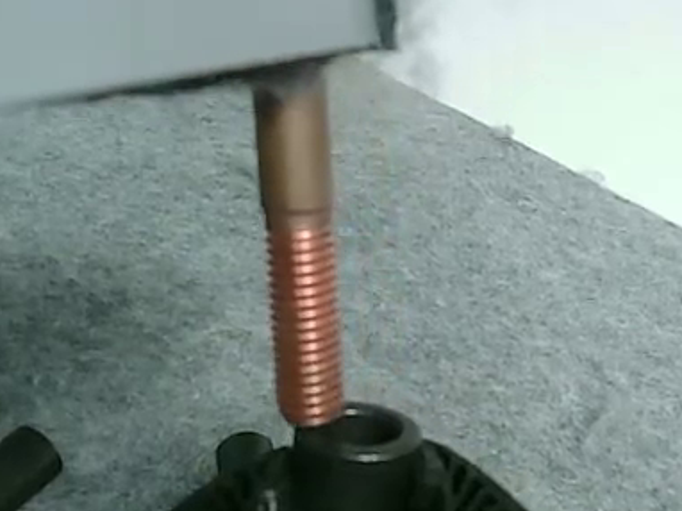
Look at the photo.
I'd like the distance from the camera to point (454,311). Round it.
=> Around 34 centimetres
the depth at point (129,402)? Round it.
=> Around 27 centimetres
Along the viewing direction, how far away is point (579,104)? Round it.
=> Around 47 centimetres
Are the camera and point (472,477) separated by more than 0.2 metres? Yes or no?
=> No
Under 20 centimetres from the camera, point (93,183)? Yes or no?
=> No
